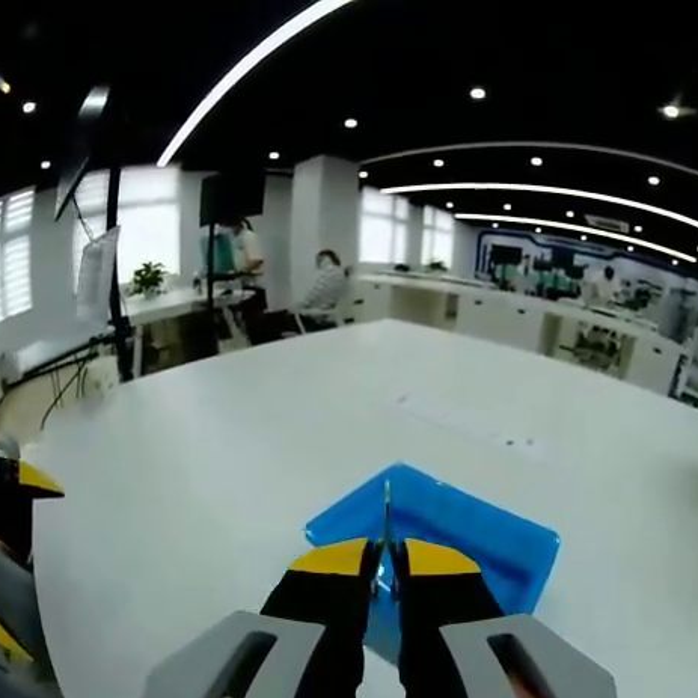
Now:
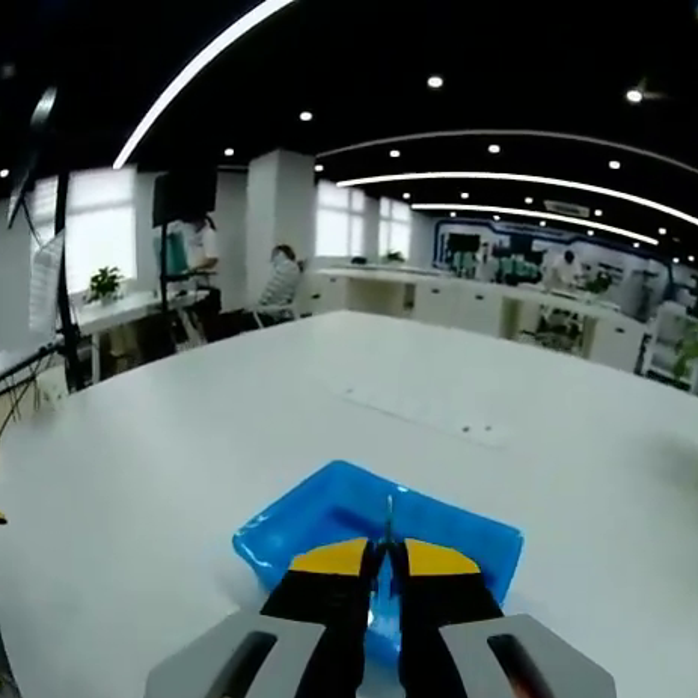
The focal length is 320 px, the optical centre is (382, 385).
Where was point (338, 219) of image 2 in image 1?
[382, 226]
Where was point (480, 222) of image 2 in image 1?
[522, 234]
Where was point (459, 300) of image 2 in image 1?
[500, 313]
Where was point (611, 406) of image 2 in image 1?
[644, 426]
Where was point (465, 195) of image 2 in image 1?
[507, 206]
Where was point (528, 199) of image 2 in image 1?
[569, 213]
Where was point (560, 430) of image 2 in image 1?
[595, 447]
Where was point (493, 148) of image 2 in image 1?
[535, 160]
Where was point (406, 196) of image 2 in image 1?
[449, 206]
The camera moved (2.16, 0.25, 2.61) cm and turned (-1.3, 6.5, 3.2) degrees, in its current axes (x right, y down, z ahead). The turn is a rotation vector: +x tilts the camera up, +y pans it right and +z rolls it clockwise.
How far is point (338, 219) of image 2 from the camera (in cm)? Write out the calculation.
Same point in image 1: (382, 226)
Lens distortion: too large to triangulate
Depth by eye ≈ 482.8 cm
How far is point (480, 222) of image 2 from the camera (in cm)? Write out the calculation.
Same point in image 1: (522, 234)
Lens distortion: too large to triangulate
Depth by eye ≈ 475.2 cm
